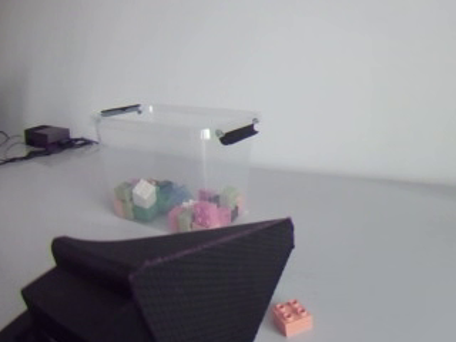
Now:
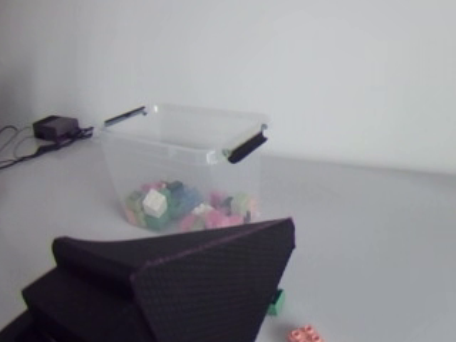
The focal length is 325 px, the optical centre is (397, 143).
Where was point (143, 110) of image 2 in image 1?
[138, 108]
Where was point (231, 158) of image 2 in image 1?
[223, 140]
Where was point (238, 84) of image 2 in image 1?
[228, 97]
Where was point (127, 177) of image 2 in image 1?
[119, 164]
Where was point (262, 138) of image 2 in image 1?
[253, 131]
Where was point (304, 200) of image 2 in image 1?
[295, 205]
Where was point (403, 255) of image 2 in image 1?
[391, 246]
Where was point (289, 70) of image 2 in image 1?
[278, 83]
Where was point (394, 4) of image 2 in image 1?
[377, 20]
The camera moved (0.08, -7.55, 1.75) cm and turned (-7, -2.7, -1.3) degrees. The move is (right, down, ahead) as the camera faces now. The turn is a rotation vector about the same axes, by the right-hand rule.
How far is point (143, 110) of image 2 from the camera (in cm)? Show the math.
Same point in image 1: (138, 108)
Lens distortion: too large to triangulate
Estimated depth ≈ 46.9 cm
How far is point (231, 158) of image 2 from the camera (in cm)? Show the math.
Same point in image 1: (223, 140)
Lens distortion: too large to triangulate
Estimated depth ≈ 37.2 cm
